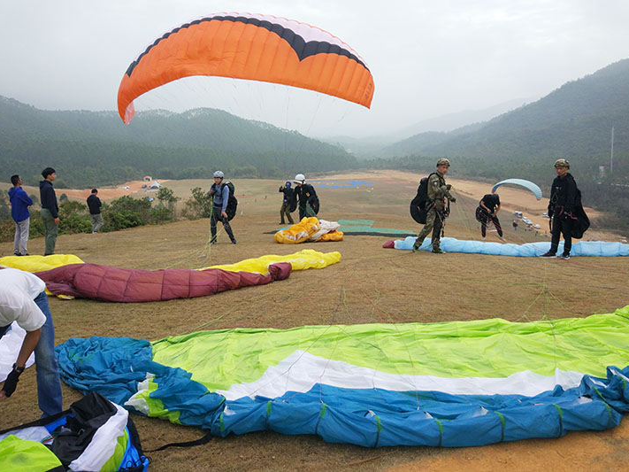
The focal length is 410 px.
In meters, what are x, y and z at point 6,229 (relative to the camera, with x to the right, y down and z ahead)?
(-8.27, -0.16, 11.16)

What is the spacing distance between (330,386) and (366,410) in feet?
1.52

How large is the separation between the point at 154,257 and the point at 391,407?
642 centimetres

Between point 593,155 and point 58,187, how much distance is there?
59.0m

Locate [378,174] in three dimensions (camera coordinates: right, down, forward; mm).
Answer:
(6651, -6433, 42232)

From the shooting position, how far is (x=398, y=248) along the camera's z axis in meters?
8.15

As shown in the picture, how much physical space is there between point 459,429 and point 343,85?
639 cm

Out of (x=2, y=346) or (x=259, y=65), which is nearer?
(x=2, y=346)

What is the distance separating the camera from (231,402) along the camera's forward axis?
2.68 meters

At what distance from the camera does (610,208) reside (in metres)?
24.6

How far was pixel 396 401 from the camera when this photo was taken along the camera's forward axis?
275 centimetres

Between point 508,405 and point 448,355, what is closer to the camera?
point 508,405

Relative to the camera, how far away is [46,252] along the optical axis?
736 centimetres

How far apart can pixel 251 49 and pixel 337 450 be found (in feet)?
20.8

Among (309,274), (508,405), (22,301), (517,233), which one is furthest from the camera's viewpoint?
(517,233)

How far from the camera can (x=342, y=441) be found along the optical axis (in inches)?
94.4

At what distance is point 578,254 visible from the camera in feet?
24.4

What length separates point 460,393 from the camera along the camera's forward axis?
2.87 metres

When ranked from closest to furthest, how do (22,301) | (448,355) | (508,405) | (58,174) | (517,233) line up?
(22,301) → (508,405) → (448,355) → (517,233) → (58,174)

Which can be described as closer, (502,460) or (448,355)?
(502,460)

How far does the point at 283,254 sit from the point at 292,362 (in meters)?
4.46

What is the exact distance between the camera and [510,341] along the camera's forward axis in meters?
3.49

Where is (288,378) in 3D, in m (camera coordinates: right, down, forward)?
(-0.19, 1.08, 3.09)
